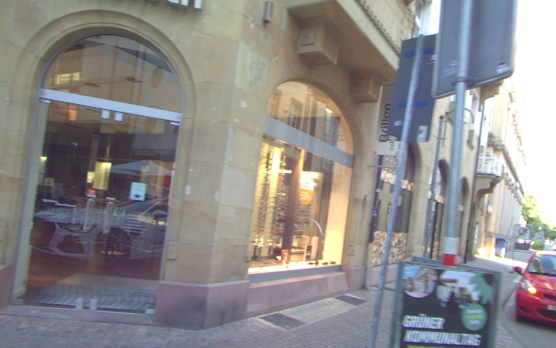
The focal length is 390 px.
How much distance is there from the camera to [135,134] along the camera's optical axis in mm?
15581

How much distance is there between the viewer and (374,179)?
8.01m

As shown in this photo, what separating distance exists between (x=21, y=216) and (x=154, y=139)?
10.9m

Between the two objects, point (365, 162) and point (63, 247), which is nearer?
point (365, 162)

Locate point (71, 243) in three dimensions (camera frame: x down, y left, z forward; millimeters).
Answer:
(1499, 4562, 8820)

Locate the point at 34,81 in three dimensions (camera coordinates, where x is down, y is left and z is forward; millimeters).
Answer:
(-916, 2535, 4300)

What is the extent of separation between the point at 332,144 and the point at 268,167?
2.85 m

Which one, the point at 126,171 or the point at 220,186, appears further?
the point at 126,171

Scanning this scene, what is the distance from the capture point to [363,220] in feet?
25.3

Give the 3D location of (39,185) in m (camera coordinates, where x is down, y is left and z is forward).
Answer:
(0.14, 2.82, 4.80)

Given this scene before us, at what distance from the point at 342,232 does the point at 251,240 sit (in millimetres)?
3168

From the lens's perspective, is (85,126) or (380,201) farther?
(85,126)

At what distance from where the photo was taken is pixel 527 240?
16.8m

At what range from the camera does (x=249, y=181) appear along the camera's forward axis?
4.82m

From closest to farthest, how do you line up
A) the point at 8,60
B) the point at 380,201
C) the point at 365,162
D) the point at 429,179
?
the point at 8,60 < the point at 365,162 < the point at 380,201 < the point at 429,179

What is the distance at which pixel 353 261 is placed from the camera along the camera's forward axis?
7473 mm

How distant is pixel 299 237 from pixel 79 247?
4.84 m

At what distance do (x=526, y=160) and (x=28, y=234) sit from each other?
179ft

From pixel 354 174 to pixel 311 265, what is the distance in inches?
79.1

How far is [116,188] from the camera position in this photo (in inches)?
801

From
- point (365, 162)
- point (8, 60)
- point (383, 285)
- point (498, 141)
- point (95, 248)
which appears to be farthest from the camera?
point (498, 141)

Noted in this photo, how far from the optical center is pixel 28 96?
425 cm

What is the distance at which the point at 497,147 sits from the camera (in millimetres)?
25305
